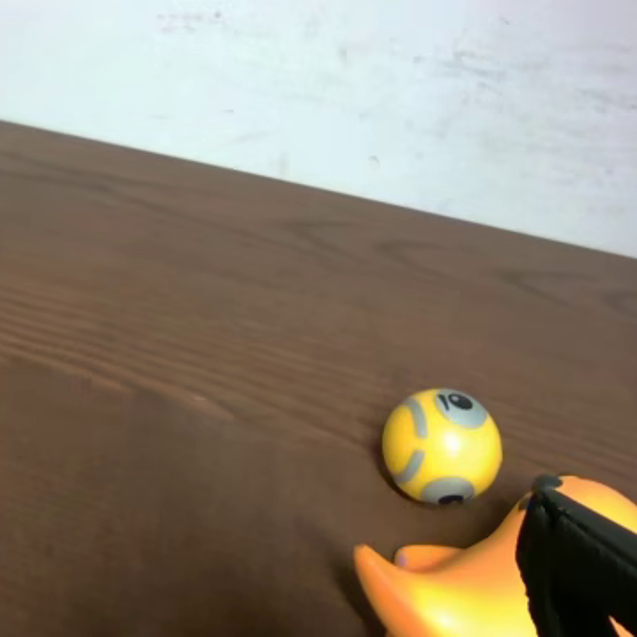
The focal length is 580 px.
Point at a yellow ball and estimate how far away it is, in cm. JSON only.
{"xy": [439, 432], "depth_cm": 27.3}
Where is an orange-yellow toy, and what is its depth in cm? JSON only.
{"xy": [452, 591], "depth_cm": 20.2}
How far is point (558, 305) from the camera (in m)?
0.489
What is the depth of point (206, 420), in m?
0.328
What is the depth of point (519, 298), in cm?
49.1
